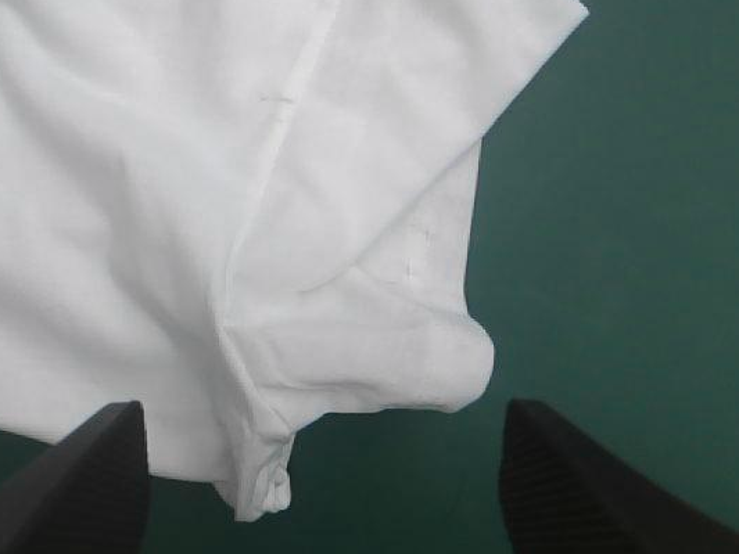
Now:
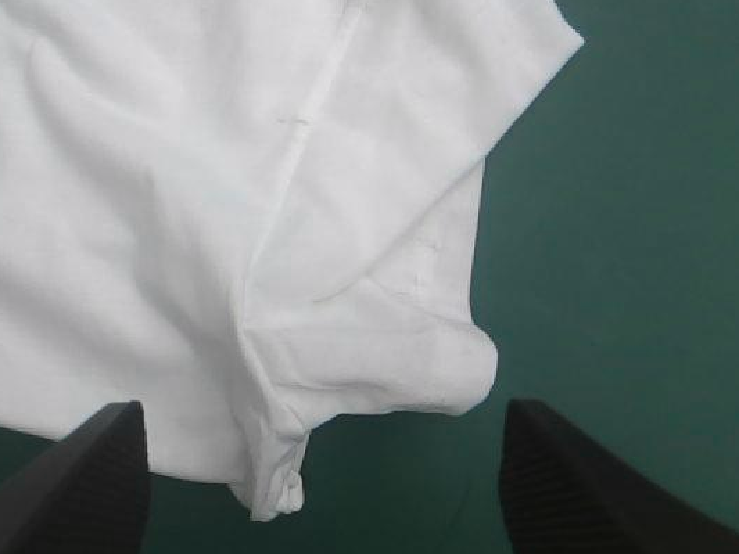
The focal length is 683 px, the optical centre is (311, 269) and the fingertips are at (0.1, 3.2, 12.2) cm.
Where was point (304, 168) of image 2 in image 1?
[288, 150]
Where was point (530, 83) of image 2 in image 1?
[530, 58]
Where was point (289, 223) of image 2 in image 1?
[272, 210]
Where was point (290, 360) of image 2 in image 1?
[274, 360]
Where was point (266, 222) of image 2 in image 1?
[248, 209]
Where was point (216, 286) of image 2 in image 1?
[196, 277]
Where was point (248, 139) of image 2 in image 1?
[228, 119]
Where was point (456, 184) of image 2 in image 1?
[450, 167]
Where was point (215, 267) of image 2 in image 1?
[194, 258]
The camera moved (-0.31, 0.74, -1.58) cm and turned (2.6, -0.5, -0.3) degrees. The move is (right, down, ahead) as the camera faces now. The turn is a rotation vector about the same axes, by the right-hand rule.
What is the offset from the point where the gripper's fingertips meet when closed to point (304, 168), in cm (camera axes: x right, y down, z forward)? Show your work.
Match in image 1: (288, 150)
Lens distortion: small
Without the rotation = (288, 150) rotated by (-2.6, 0.5, 0.3) degrees = (295, 182)
Parallax in y = 182 - 168 = 14 px
Pixels from centre = 182 - 269 = -87 px
Depth = (focal length * move down - pixels from centre * move ahead) / parallax = (683 * 0.74 - (-87) * (-1.58)) / 14 = (505.42 - 137.46) / 14 = 367.96 / 14 = 26.3 cm
Right of the camera = (x - centre x) * depth / focal length = (304 - 311) * 26.3 / 683 = -0.3 cm
Down from the camera = (y - centre y) * depth / focal length = (168 - 269) * 26.3 / 683 = -3.9 cm
From the fingertips = (right, down, depth) - fingertips = (-0.3, -3.9, 26.3) - (0.1, 3.2, 12.2) = (-0.4, -7.1, 14.1) cm
Between the fingers? no
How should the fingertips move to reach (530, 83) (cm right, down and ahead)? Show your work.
Match in image 1: (530, 58)
Lens distortion: small
Without the rotation = (530, 58) rotated by (-2.6, 0.5, 0.3) degrees = (535, 92)
Parallax in y = 92 - 83 = 9 px, too small to triangulate
Depth ~ 26.0 cm
Right of the camera ~ 8.2 cm
Down from the camera ~ -7.0 cm
From the fingertips = (right, down, depth) - fingertips = (8.2, -7.0, 26.0) - (0.1, 3.2, 12.2) = (8.1, -10.2, 13.8) cm
Between the fingers? no
